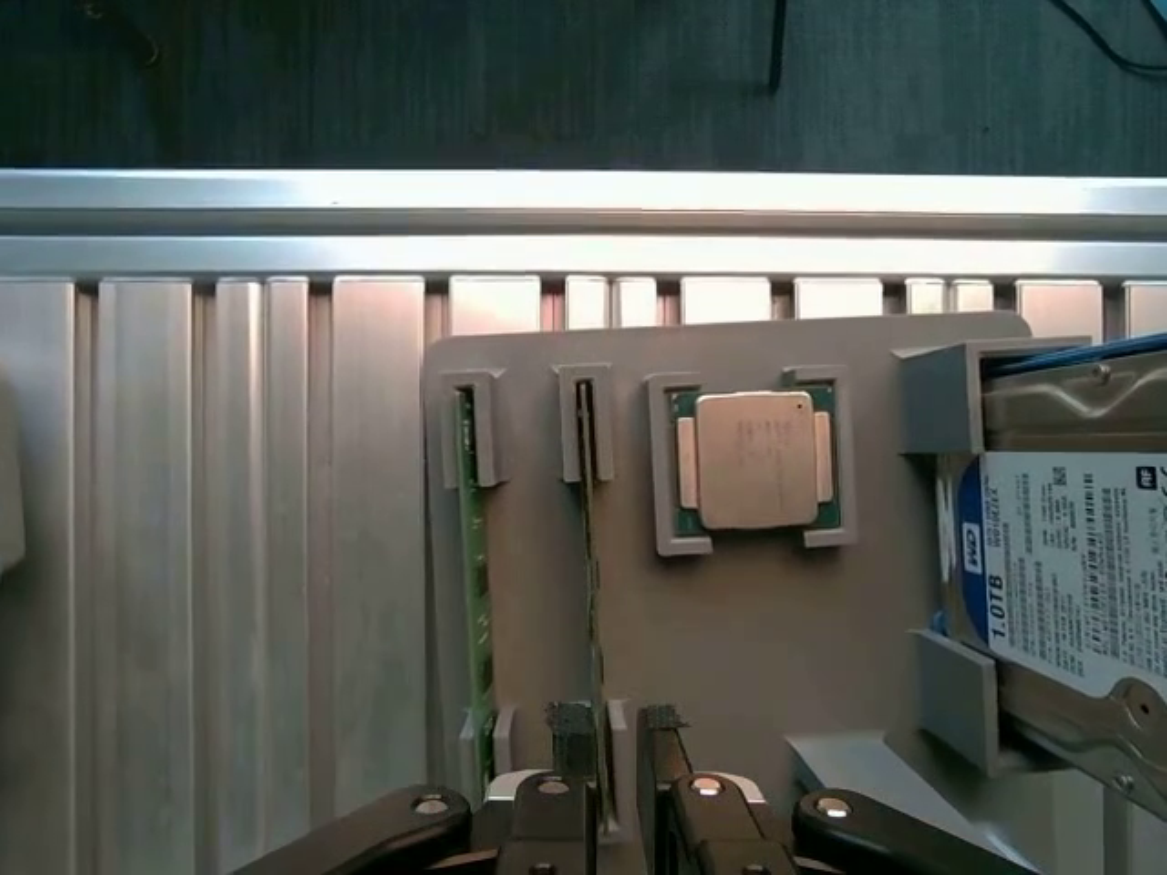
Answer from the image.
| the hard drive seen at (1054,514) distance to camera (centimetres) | 18.0 |
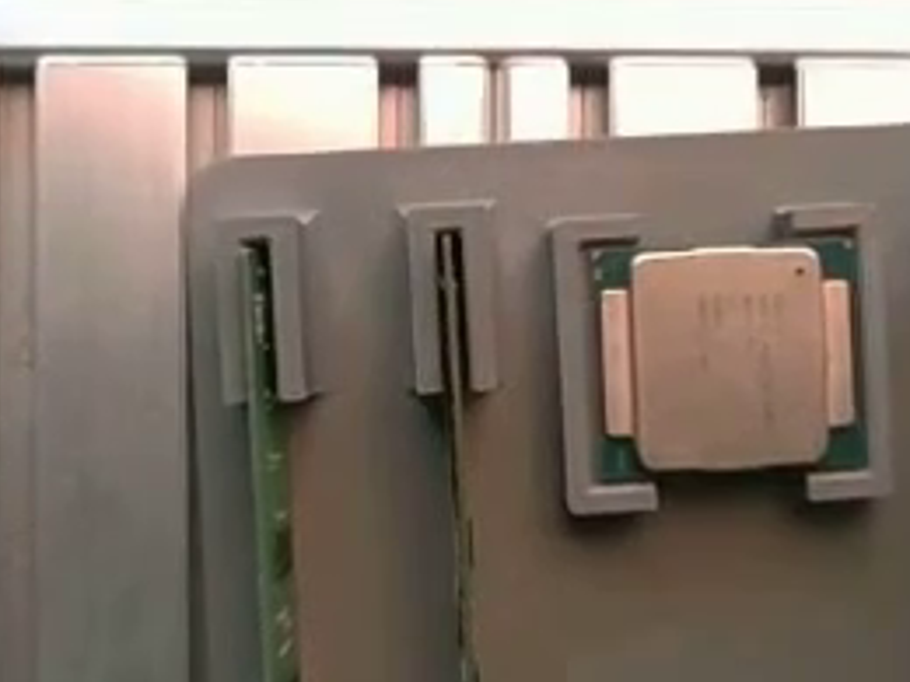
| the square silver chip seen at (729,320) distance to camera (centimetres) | 26.8 |
